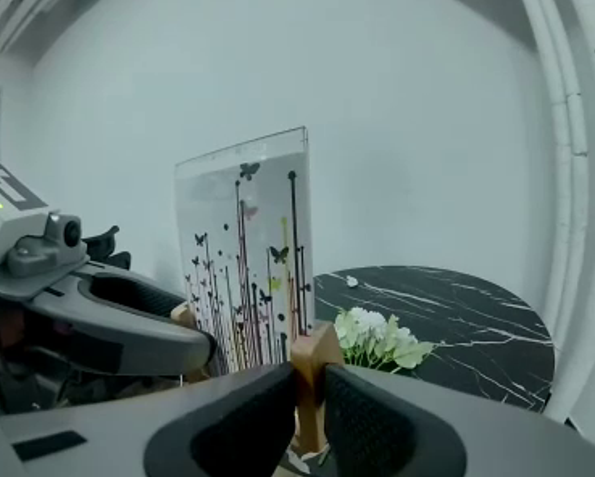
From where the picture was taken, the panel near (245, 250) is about 123mm away.
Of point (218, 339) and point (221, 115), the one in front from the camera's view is point (218, 339).
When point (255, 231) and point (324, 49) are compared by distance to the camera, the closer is point (255, 231).
